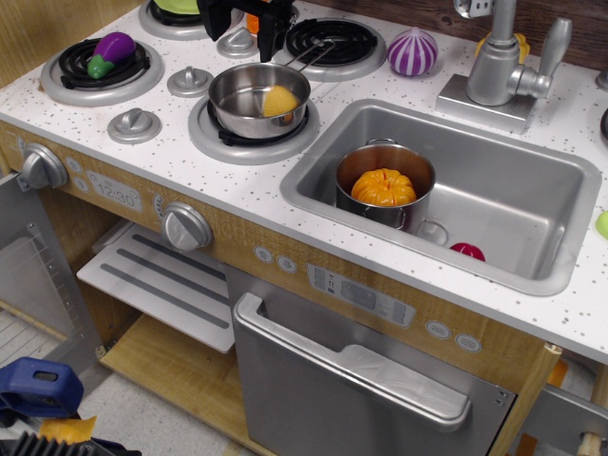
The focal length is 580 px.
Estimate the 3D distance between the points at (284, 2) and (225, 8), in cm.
8.5
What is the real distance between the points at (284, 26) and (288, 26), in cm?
0.4
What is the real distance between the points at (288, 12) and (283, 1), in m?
0.01
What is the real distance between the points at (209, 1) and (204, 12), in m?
0.01
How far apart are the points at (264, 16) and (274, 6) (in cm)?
1.1
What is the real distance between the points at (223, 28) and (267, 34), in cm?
7.0
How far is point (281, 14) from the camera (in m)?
0.47
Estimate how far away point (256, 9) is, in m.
0.48
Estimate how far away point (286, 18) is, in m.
0.47
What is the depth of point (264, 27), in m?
0.48
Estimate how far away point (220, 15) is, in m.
0.52
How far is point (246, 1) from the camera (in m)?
0.48
